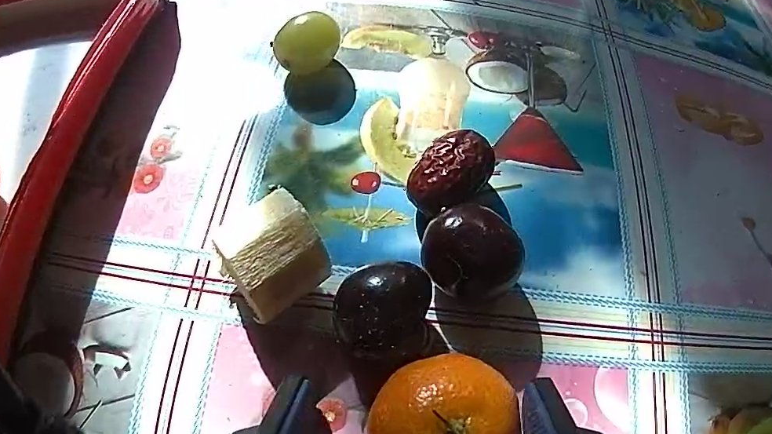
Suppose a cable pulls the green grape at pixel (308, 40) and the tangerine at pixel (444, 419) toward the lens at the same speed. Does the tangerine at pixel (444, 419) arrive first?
Yes.
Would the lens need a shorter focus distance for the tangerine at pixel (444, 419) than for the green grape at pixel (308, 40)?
Yes.
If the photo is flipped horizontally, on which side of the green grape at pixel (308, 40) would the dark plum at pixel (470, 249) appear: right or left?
Left.
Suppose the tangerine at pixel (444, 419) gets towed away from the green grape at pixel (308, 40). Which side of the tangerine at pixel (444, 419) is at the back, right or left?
Left.
